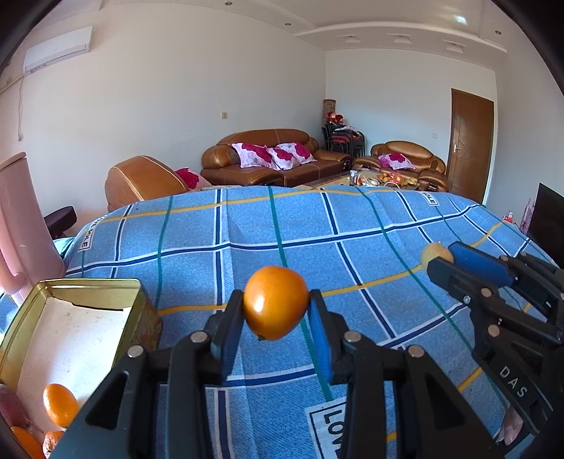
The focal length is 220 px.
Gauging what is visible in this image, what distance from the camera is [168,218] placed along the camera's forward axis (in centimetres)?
28.2

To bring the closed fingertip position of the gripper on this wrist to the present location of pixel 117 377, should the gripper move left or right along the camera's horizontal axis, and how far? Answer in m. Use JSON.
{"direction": "left", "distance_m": 0.055}

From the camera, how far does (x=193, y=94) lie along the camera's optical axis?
6.450ft

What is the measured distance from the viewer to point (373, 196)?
322mm

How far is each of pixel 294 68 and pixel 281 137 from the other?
151.1 cm

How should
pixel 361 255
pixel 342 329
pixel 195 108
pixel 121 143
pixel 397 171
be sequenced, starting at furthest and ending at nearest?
pixel 397 171
pixel 195 108
pixel 121 143
pixel 361 255
pixel 342 329

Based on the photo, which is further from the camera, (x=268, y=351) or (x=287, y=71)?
(x=287, y=71)

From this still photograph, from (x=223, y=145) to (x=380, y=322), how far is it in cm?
256.6

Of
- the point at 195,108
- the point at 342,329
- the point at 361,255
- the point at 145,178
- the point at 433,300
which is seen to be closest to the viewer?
the point at 342,329

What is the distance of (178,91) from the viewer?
71.70 inches

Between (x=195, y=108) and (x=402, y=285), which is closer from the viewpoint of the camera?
(x=402, y=285)

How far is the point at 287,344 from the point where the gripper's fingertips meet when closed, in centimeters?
6.6

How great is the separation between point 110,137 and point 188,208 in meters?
2.184

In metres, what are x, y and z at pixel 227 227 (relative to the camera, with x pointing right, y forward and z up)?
(-0.063, 0.276, 0.019)

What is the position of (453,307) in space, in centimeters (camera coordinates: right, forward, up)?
(20.4, 17.6, -7.6)

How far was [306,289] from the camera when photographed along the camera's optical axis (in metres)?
0.113

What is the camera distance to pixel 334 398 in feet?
0.403

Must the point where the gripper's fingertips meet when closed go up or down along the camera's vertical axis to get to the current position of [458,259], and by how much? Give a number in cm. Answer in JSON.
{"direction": "up", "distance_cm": 2.2}

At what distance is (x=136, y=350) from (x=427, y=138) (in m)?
4.279

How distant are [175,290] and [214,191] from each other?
0.532ft

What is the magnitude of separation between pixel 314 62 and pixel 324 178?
2.680 metres

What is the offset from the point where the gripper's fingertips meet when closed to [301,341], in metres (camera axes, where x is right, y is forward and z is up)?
(0.023, 0.040, -0.052)

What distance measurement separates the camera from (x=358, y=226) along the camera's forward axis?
0.943 feet

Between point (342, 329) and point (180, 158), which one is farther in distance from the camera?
point (180, 158)

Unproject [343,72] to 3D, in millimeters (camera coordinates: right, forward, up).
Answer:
(1345, 3167, 3373)

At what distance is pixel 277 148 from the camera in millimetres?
2501

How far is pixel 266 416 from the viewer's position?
11.3 centimetres
